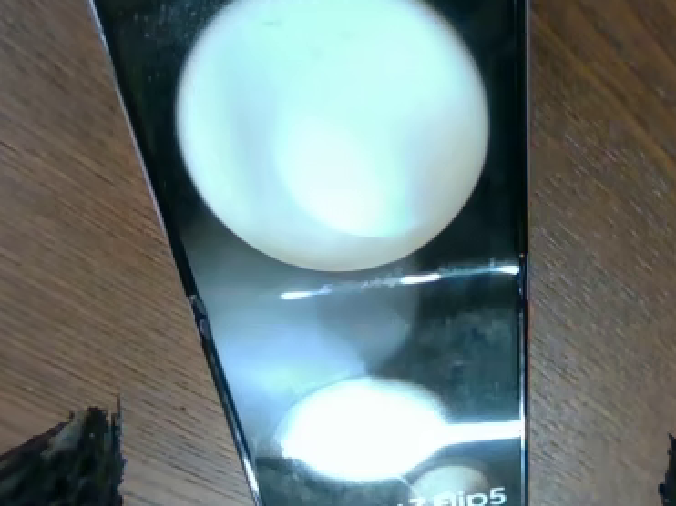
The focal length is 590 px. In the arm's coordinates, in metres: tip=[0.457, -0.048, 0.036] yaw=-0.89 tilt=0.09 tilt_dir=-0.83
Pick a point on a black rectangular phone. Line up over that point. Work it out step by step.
Black rectangular phone: at (365, 352)
Going straight down, the gripper lands at: (386, 321)
Offset right in the picture ≈ -0.004 m
Offset up in the picture ≈ -0.008 m
Picture right, in the arm's axes = (cos(yaw), sin(yaw)) = (cos(-0.89), sin(-0.89)) = (0.629, -0.777)
Picture up, in the arm's axes = (-sin(yaw), cos(yaw)) = (0.777, 0.629)
Move = offset right × picture right + offset up × picture up = -0.004 × (0.629, -0.777) + (-0.008) × (0.777, 0.629) = (-0.009, -0.002) m
Goal = tip + move = (0.457, -0.048) + (-0.009, -0.002) = (0.448, -0.050) m
Distance to move = √((-0.009)² + (-0.002)²) = 0.009 m
Lined up to begin with (within 0.02 m)? 0.009 < 0.02, so yes
